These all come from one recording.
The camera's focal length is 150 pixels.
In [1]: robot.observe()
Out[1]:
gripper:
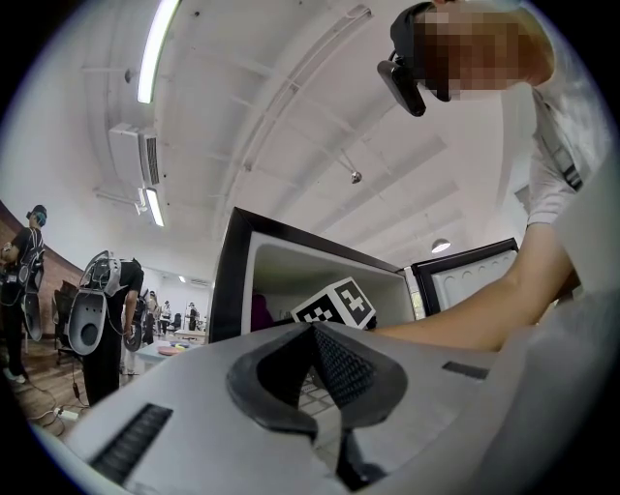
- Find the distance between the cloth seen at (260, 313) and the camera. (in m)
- 0.26 m.
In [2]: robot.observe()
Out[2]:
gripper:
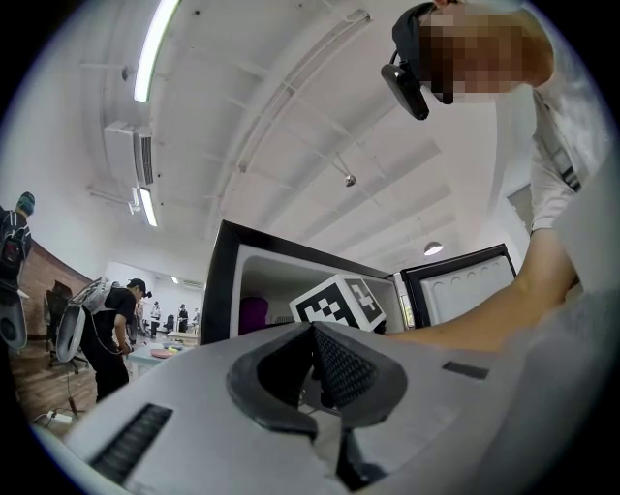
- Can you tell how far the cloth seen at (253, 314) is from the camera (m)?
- 0.23 m.
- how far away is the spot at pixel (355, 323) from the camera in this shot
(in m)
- 0.12 m.
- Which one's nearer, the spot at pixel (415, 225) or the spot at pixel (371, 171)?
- The spot at pixel (371, 171).
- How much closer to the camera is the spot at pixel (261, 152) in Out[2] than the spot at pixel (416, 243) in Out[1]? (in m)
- 1.97 m.
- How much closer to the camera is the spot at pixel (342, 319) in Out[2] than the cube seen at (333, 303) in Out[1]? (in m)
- 0.03 m.
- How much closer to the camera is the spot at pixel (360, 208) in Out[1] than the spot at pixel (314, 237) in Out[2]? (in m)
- 0.93 m.
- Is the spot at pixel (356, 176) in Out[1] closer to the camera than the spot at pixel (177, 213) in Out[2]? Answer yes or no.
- Yes.
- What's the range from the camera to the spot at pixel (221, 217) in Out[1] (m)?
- 3.32 m.
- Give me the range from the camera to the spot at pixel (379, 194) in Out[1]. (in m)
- 3.06 m.
